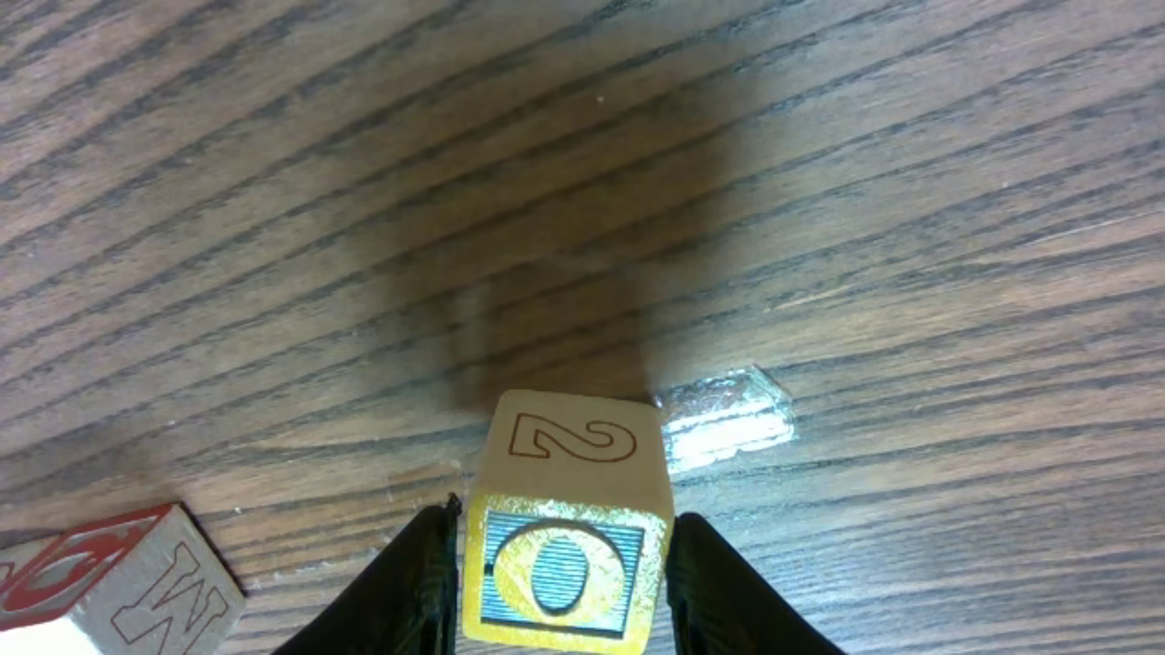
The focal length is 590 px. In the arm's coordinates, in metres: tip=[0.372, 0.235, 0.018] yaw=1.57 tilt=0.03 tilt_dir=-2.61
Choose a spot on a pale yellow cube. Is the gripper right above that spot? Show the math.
Pale yellow cube: pixel (568, 492)
Where the gripper would land: (576, 541)
Offset right in the picture ~ -0.002 m
Offset up in the picture ~ 0.012 m
Picture right, in the arm's axes = (cos(yaw), sin(yaw)) = (cos(1.57), sin(1.57)) = (0.001, 1.000)
Picture up, in the arm's axes = (-sin(yaw), cos(yaw)) = (-1.000, 0.001)
Move = offset right * picture right + offset up * picture up = -0.002 * (0.001, 1.000) + 0.012 * (-1.000, 0.001) = (-0.012, -0.002) m
New position = tip + move = (0.372, 0.235) + (-0.012, -0.002) = (0.360, 0.233) m
Length of the move = sqrt((-0.012)**2 + (-0.002)**2) = 0.012 m
Lined up (within 0.02 m)? 0.012 < 0.02, so yes
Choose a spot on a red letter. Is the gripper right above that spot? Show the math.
Red letter: pixel (75, 563)
Where the gripper would land: (576, 541)
Offset right in the picture ~ -0.100 m
Offset up in the picture ~ -0.020 m
Picture right, in the arm's axes = (cos(yaw), sin(yaw)) = (cos(1.57), sin(1.57)) = (0.001, 1.000)
Picture up, in the arm's axes = (-sin(yaw), cos(yaw)) = (-1.000, 0.001)
Move = offset right * picture right + offset up * picture up = -0.100 * (0.001, 1.000) + (-0.020) * (-1.000, 0.001) = (0.020, -0.100) m
New position = tip + move = (0.372, 0.235) + (0.020, -0.100) = (0.392, 0.135) m
Length of the move = sqrt(0.020**2 + (-0.100)**2) = 0.102 m
Lined up (within 0.02 m)? 0.102 >= 0.02, so no
